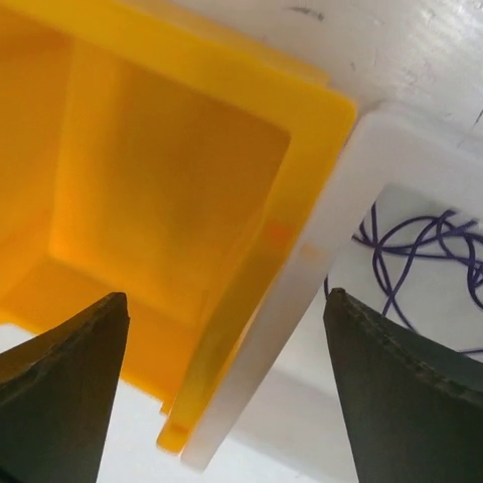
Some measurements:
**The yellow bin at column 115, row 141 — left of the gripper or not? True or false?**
true

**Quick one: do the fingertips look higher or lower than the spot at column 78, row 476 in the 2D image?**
higher

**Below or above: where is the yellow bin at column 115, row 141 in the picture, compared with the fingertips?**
above

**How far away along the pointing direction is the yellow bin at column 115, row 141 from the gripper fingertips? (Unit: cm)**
7.7 centimeters

